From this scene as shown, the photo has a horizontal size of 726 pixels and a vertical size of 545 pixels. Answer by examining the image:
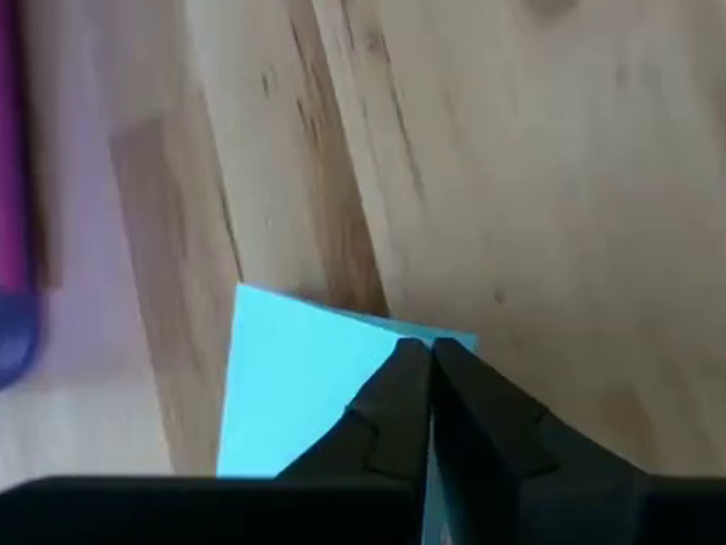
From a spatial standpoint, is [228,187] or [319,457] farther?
[228,187]

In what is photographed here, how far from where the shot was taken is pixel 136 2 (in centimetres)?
19.5

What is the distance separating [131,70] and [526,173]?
0.458 ft

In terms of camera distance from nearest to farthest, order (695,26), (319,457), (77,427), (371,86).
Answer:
1. (319,457)
2. (695,26)
3. (371,86)
4. (77,427)

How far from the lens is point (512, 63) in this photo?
142 mm

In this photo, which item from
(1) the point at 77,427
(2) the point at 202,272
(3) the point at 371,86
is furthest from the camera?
(1) the point at 77,427

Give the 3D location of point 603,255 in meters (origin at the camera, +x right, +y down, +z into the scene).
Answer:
(0.058, -0.004, 0.133)

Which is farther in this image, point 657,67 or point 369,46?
point 369,46

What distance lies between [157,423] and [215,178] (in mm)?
84

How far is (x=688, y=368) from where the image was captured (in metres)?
0.126

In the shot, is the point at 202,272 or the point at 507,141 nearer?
the point at 507,141

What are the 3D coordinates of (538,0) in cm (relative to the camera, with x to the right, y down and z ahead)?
(4.5, -6.9, 14.0)

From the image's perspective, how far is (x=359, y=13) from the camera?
0.525 ft

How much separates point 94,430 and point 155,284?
0.059 metres

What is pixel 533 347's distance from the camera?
0.459ft

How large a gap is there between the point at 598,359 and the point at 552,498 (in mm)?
92

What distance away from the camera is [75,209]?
206 mm

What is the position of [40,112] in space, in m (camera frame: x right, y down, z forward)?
(-0.120, -0.060, 0.214)

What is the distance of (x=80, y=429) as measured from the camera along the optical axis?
8.10 inches

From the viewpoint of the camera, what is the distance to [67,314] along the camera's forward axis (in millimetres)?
208

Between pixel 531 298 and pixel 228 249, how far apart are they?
9.3 cm

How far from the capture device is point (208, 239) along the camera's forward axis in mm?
182

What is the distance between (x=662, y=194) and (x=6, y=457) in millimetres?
245
